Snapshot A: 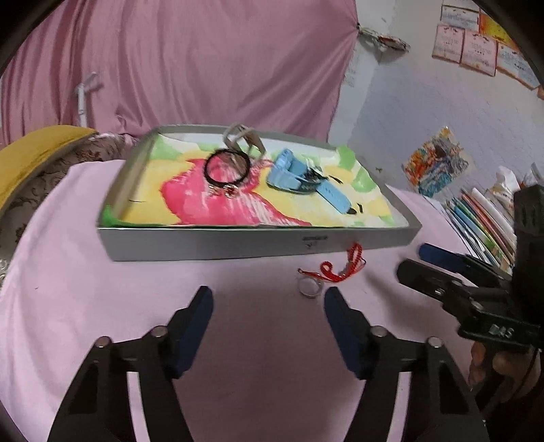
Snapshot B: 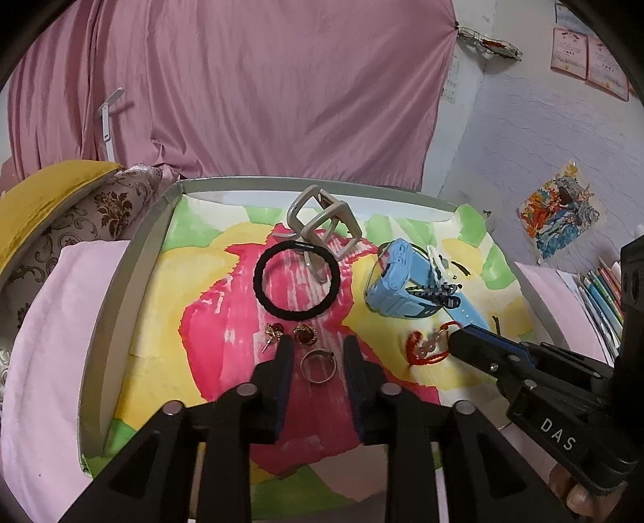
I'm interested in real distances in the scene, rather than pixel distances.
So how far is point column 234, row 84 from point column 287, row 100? about 247 mm
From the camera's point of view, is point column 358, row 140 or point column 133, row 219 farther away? point column 358, row 140
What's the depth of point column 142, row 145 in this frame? about 787 mm
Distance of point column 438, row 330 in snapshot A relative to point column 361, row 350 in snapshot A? about 179 mm
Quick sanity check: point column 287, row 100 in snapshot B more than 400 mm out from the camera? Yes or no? yes
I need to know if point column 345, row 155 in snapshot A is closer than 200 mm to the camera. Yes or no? no
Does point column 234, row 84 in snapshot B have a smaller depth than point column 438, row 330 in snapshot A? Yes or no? no
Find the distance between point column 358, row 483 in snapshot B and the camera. about 75 mm
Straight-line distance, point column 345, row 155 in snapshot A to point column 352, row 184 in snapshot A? about 77 mm
